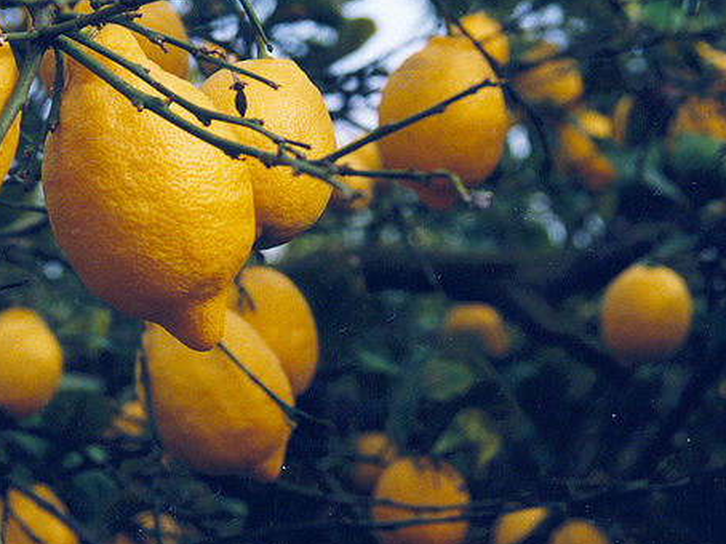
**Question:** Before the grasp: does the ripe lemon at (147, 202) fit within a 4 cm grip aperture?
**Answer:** nope

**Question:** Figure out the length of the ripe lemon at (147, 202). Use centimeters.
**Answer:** 10.6

